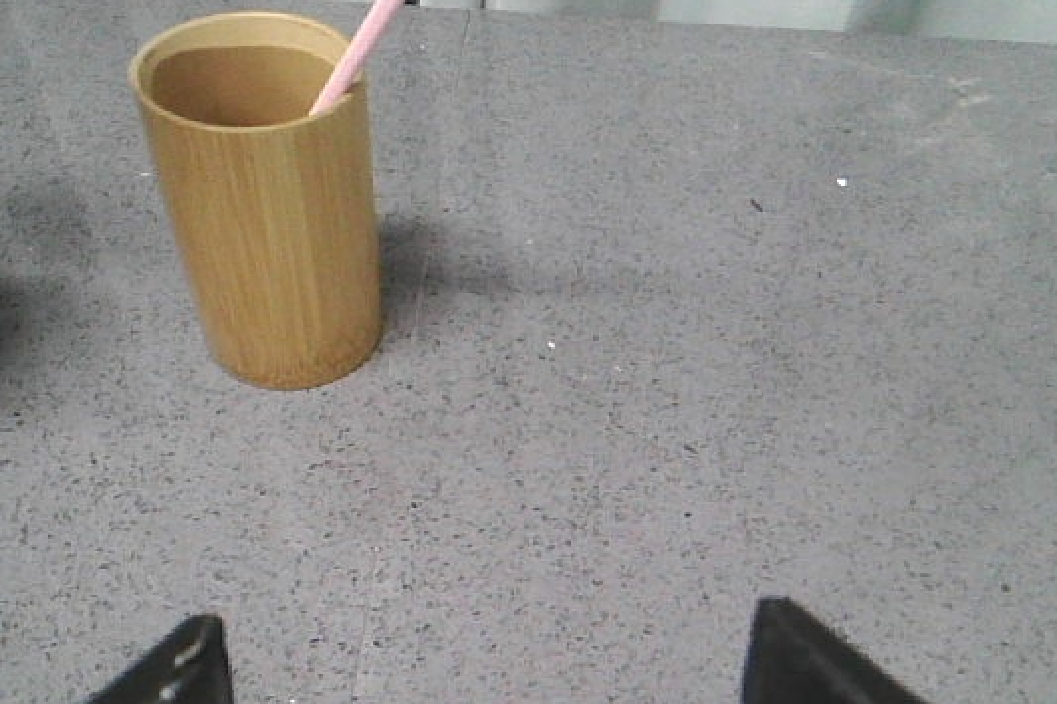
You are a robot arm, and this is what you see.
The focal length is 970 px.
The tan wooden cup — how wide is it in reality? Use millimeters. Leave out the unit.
76
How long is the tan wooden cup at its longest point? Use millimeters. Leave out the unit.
146
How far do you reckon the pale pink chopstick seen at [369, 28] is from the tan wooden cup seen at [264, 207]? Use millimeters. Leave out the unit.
71
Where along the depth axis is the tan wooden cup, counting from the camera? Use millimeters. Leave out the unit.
343
